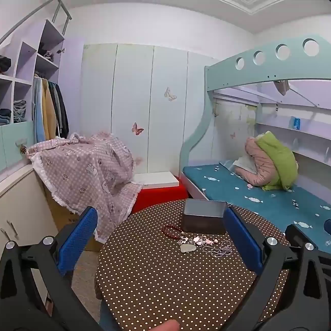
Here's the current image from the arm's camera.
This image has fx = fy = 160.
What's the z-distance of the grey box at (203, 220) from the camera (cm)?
42.2 centimeters

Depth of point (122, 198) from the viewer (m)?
1.346 meters

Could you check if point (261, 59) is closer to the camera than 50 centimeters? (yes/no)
No

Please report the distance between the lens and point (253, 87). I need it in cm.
175.0 centimeters

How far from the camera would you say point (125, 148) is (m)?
1.374 meters

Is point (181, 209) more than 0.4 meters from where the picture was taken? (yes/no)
Yes

